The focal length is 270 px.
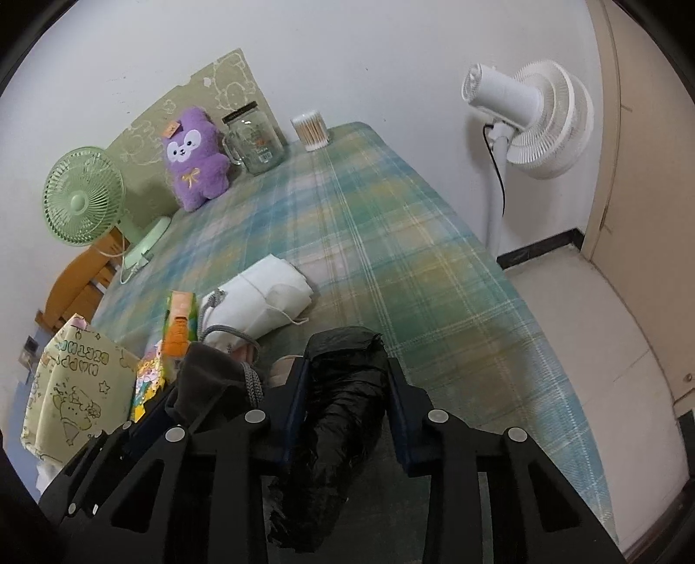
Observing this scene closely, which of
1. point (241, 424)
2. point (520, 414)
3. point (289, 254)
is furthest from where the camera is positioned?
point (289, 254)

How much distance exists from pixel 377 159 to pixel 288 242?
175 mm

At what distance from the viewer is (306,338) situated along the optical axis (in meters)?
0.178

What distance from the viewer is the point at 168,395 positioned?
11.4cm

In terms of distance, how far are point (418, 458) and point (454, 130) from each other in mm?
715

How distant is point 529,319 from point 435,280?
68mm

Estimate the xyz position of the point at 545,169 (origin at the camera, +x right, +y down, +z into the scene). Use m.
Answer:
(0.388, -0.251, 0.363)

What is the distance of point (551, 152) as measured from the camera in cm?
31.7

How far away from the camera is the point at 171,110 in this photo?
392mm

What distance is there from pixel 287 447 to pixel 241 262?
0.237 m

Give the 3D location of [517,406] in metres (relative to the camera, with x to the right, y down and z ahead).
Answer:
(0.085, 0.054, 0.105)

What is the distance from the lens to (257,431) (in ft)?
0.230

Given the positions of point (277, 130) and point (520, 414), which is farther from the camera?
point (277, 130)

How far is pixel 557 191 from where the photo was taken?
69.5cm

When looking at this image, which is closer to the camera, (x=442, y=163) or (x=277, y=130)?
(x=277, y=130)

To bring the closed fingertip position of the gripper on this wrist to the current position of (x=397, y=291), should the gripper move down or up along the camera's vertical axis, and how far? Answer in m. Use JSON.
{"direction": "up", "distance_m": 0.041}

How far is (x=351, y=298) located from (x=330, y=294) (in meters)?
0.018

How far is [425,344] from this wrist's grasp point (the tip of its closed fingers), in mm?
49

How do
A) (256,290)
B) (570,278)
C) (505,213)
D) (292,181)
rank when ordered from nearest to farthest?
1. (256,290)
2. (292,181)
3. (505,213)
4. (570,278)

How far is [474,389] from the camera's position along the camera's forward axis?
12.0 centimetres

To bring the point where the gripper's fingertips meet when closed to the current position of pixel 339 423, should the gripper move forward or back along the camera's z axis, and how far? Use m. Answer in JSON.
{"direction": "back", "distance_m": 0.043}

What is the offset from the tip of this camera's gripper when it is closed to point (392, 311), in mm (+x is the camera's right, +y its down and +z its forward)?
(29, -28, 38)

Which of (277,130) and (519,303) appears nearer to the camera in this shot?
(519,303)

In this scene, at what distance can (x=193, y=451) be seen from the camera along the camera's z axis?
6.1cm

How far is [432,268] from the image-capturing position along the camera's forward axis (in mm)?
178

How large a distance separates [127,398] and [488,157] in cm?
89.9

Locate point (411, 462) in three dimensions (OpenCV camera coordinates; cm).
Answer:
(1.8, 4.5, 6.3)
